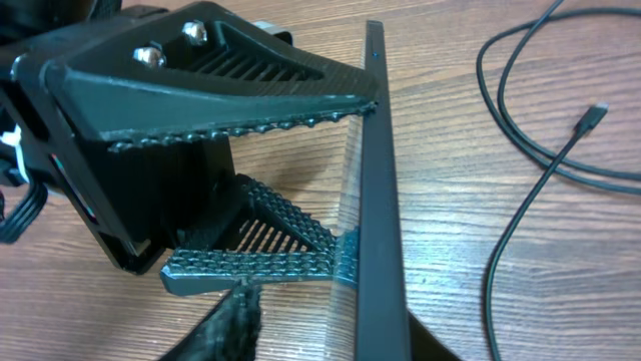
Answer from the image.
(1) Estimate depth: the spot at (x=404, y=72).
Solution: 12.9 inches
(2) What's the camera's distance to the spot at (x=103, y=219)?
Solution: 4.4 inches
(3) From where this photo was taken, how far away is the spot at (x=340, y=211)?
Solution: 10.9 inches
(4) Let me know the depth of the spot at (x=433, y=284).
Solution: 9.4 inches
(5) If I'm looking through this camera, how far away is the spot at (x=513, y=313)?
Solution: 8.6 inches
